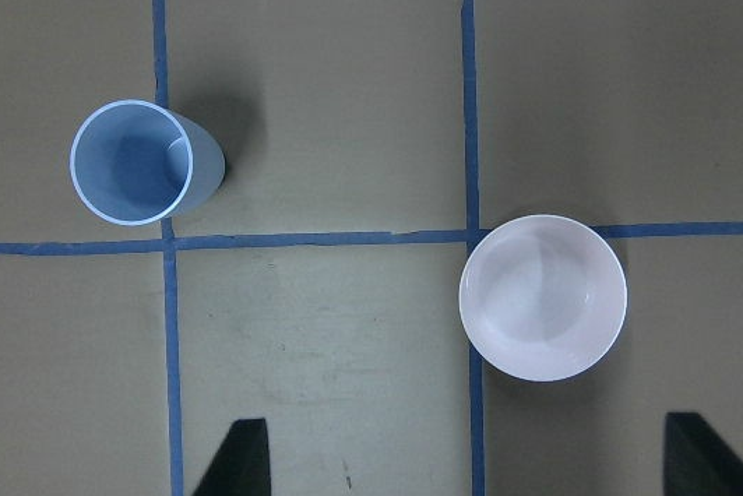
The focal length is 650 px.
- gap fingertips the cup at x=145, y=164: 40.4 centimeters.
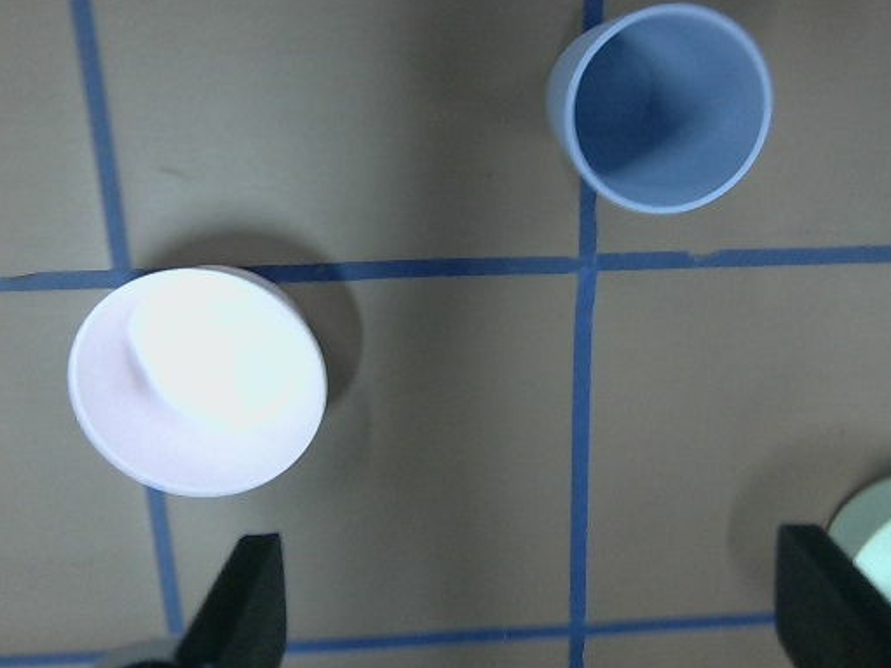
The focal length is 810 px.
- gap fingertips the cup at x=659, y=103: 28.0 centimeters.
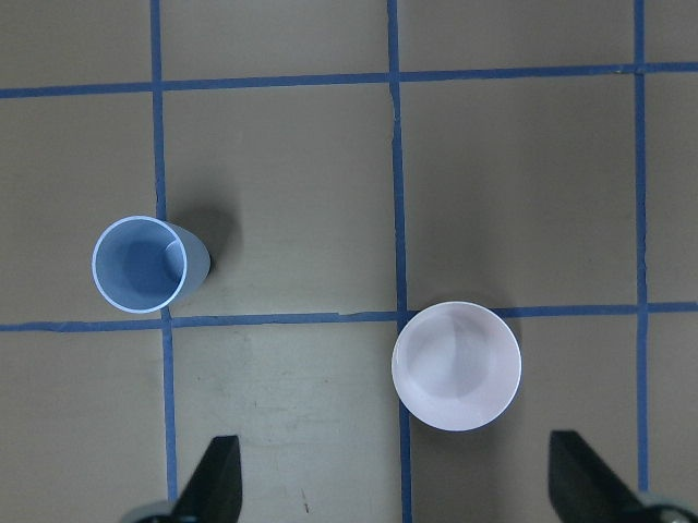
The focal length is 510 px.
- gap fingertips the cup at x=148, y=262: 40.1 centimeters.
